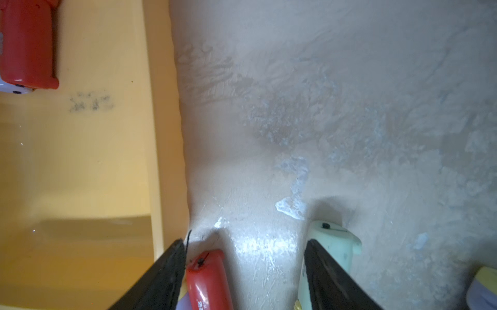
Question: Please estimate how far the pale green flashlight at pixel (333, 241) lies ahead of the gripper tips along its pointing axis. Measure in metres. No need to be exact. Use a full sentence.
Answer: Along the tool axis, the pale green flashlight at pixel (333, 241) sits beyond the tool tip by 0.03 metres.

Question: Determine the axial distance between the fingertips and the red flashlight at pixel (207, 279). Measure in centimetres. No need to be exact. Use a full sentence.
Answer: The forward distance from the fingertips along the gripper's axis to the red flashlight at pixel (207, 279) is 3 centimetres.

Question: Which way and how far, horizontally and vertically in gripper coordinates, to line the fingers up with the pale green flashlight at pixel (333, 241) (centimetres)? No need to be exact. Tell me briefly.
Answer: Move 7 centimetres to the right and 3 centimetres down.

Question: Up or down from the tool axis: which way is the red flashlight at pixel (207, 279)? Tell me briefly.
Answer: Shift down.

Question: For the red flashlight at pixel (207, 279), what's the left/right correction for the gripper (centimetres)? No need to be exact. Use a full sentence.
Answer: Measured left/right from the fingertips, the red flashlight at pixel (207, 279) sits 3 centimetres to the left.

